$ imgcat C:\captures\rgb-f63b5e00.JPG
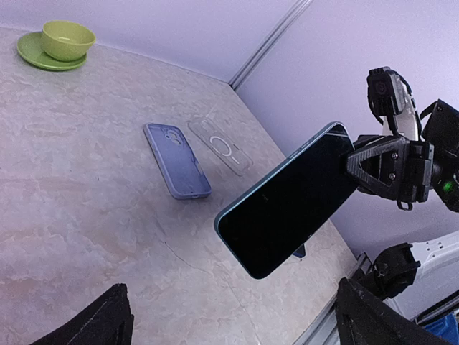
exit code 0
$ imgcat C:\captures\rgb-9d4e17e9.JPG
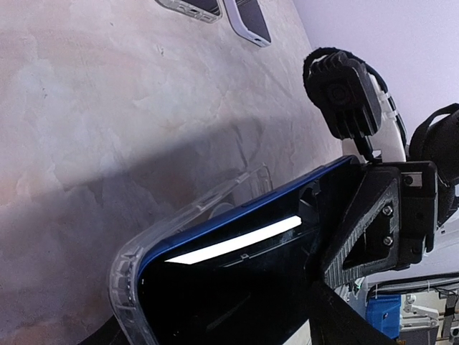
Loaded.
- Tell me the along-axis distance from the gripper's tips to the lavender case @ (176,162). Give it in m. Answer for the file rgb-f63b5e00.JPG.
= 0.305
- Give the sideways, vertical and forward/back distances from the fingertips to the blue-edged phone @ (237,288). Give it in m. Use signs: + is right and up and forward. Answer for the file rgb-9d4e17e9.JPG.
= [+0.001, +0.017, -0.008]
